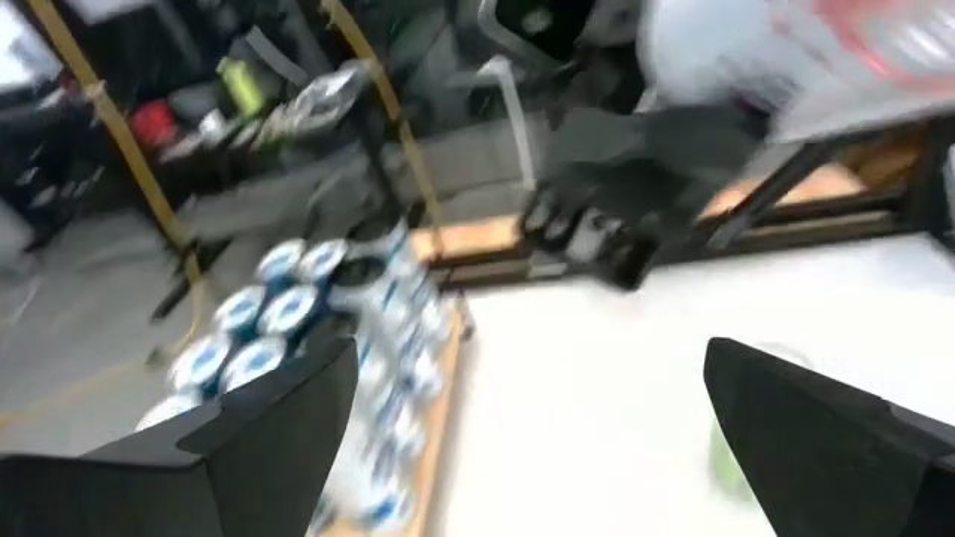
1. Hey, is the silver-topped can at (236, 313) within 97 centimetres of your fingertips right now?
Yes
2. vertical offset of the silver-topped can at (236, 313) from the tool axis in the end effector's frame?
Down by 13.1 centimetres
